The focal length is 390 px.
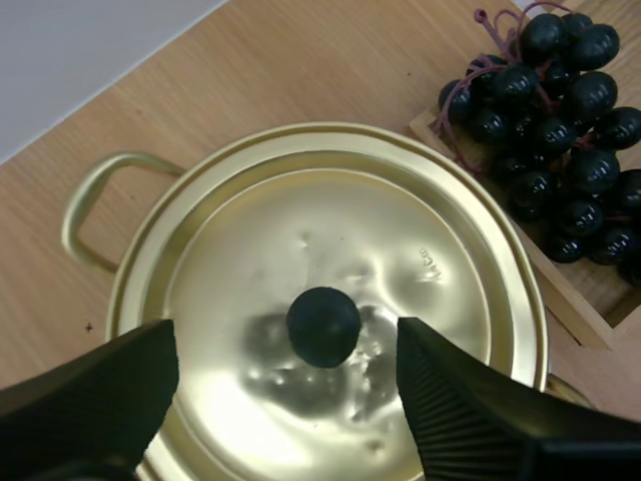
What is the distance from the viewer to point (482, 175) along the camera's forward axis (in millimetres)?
218

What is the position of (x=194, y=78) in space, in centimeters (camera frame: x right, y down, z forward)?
(-8.5, -10.2, 24.8)

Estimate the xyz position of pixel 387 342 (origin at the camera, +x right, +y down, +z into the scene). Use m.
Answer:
(0.023, 0.040, 0.150)

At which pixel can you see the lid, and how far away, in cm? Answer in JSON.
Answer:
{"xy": [351, 230], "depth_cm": 16.0}

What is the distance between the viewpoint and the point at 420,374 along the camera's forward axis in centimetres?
9.6

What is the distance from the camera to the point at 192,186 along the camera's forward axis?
16.0 cm

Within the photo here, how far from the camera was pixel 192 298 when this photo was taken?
6.25 inches

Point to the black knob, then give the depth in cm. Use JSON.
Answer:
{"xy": [323, 326], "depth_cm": 12.4}

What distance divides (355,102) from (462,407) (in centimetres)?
20.9

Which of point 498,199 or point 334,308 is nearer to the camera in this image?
point 334,308

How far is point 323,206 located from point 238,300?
0.167ft

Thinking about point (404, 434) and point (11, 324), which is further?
point (11, 324)

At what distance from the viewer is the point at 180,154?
0.240 metres

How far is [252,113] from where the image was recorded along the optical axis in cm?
24.4

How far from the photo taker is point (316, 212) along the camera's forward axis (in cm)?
16.2

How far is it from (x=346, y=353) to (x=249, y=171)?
3.31 inches

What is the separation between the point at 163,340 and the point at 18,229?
19.0 cm

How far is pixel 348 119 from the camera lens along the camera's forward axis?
243 millimetres

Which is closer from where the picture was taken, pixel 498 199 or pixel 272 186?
pixel 272 186
